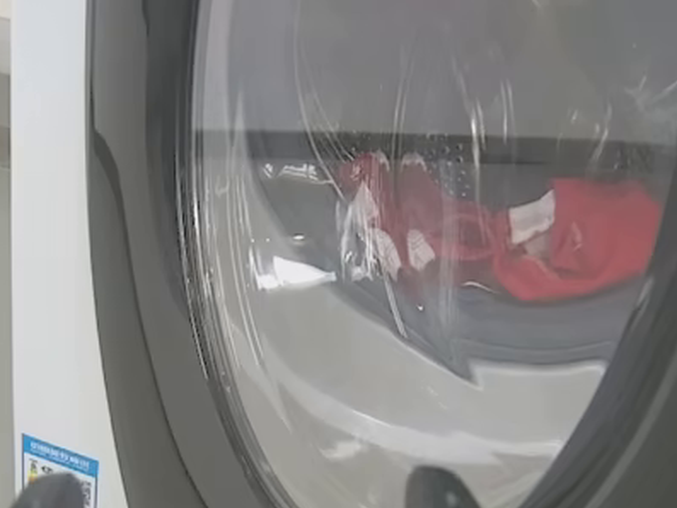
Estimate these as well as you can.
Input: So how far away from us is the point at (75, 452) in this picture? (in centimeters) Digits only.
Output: 58.2
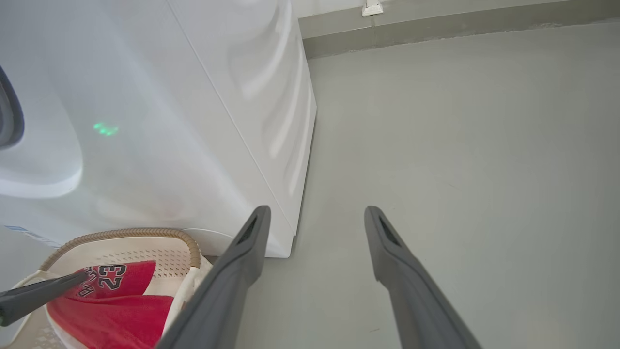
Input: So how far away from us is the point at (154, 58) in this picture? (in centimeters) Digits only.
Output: 14.5
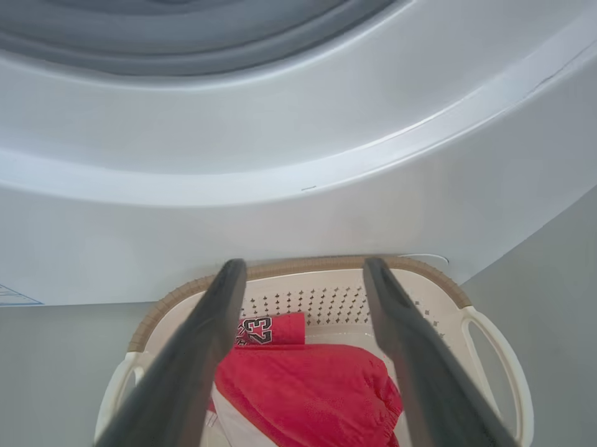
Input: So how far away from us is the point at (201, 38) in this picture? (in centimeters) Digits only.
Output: 14.1
